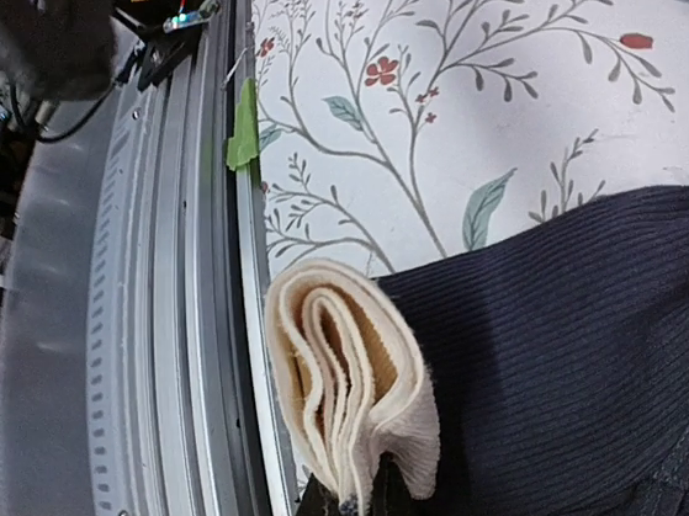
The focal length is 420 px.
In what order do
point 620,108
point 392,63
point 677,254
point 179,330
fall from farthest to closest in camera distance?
point 179,330 > point 392,63 > point 620,108 > point 677,254

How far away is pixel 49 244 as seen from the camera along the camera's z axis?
14.26 inches

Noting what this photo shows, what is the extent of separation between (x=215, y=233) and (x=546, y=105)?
0.523ft

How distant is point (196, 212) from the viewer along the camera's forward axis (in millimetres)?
201

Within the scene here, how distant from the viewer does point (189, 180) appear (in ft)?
0.706

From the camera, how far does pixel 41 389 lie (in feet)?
0.948

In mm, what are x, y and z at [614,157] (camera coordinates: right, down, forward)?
(74, -28, 97)

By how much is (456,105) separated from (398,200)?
0.038m

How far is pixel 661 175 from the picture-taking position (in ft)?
0.289

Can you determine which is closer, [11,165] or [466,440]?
[466,440]

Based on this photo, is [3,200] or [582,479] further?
[3,200]

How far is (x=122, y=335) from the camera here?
0.211 metres

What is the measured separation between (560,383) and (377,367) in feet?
0.131

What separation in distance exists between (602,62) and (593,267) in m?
0.072

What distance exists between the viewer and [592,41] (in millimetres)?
108

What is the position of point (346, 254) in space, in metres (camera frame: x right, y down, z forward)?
(0.001, -0.001, 0.140)

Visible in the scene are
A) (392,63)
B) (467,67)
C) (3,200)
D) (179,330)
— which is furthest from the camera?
(3,200)

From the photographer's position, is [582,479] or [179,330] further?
[179,330]

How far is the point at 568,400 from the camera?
0.252 feet

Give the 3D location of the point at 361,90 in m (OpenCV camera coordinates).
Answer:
(0.007, -0.067, 0.158)

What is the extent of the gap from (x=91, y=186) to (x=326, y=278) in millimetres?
317

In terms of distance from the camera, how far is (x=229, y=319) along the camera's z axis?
0.627 ft
